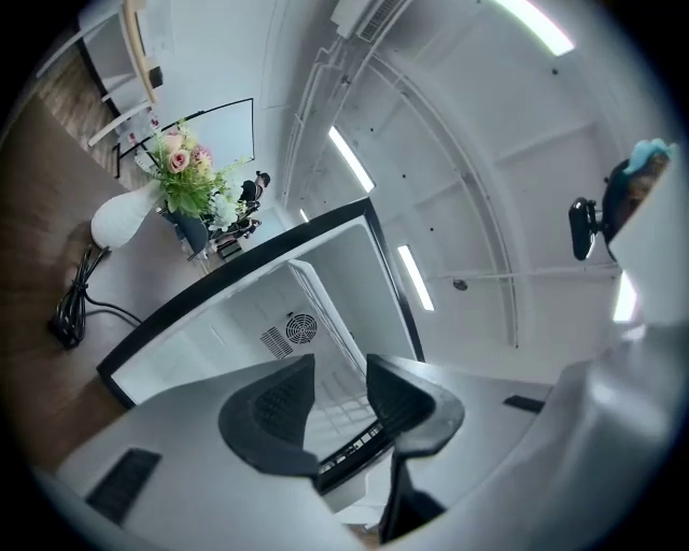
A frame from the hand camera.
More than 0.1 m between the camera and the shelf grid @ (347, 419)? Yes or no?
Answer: yes
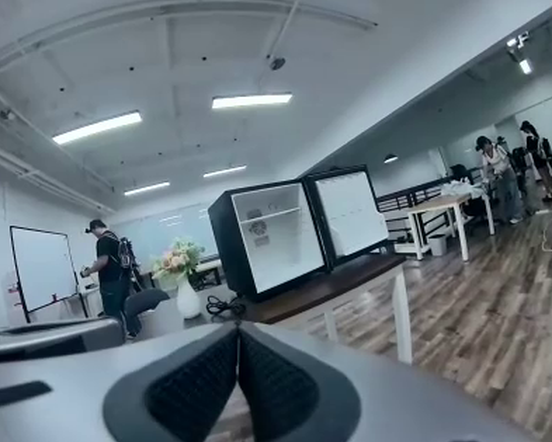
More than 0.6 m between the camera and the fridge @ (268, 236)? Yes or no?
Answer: yes
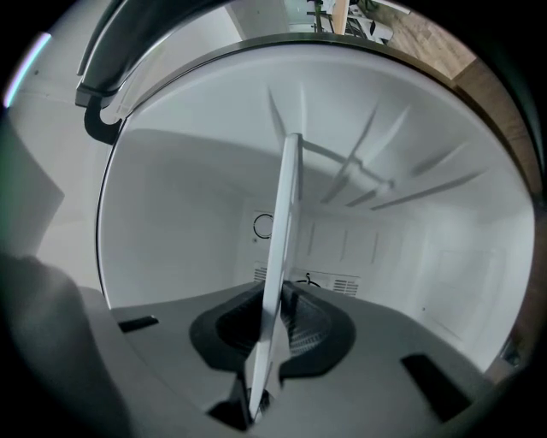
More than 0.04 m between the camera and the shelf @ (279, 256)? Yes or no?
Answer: yes
